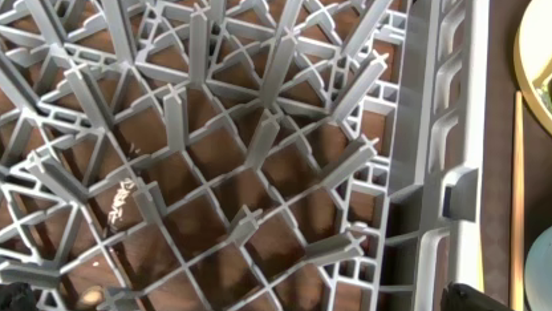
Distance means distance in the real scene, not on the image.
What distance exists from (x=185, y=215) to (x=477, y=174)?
17.8cm

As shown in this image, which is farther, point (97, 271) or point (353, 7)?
point (353, 7)

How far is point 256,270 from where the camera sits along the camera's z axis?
0.28 meters

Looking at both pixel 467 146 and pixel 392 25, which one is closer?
pixel 467 146

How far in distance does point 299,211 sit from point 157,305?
114mm

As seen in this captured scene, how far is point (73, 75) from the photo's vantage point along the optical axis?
0.22 metres

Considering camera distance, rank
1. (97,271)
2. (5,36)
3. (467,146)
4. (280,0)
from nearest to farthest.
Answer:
1. (467,146)
2. (97,271)
3. (5,36)
4. (280,0)

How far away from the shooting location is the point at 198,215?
291mm

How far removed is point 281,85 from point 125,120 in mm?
117

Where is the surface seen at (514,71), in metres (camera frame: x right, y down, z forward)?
(0.196, -0.070, 0.374)

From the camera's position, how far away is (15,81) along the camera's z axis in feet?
0.82

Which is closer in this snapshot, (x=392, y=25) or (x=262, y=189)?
(x=262, y=189)

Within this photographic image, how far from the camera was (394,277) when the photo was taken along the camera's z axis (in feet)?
0.97

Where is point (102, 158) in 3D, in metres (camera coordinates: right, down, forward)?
(-0.121, 0.002, 0.290)

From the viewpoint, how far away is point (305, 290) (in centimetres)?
29.2

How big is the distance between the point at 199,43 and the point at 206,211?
0.11m

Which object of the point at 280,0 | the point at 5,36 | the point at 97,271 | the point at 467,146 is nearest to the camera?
the point at 467,146

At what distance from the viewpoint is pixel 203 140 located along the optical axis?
1.014 ft

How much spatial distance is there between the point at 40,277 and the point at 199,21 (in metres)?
0.18

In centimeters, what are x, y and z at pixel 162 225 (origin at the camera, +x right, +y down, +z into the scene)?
(-7.5, 4.6, 27.8)

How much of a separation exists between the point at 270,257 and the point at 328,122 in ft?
0.36

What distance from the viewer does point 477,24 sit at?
10.36 inches

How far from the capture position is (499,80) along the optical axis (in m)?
0.37
